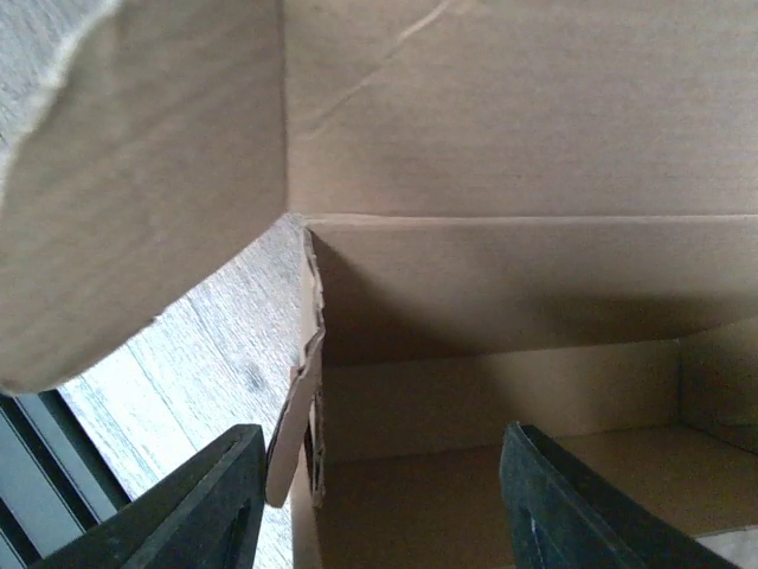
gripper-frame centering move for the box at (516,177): 0.03 m to the right and 0.05 m up
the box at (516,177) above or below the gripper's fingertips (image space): above
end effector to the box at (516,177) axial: 0.02 m
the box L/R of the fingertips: right
